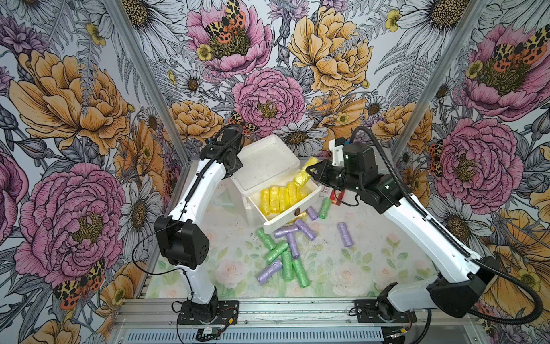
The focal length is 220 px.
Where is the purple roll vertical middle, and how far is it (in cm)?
(291, 238), 90.7 cm
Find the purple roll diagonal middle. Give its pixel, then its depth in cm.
(312, 235), 92.1 cm
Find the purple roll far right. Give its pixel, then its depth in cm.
(348, 241), 90.8 cm
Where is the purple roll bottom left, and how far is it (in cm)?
(277, 265), 83.3 cm
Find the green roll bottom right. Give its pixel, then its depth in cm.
(302, 276), 81.4 cm
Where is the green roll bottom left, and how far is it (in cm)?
(287, 269), 82.5 cm
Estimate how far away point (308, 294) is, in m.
0.80
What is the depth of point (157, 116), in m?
1.00
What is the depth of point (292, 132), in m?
1.15
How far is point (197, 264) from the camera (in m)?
0.50
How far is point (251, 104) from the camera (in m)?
1.02
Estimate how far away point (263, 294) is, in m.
0.80
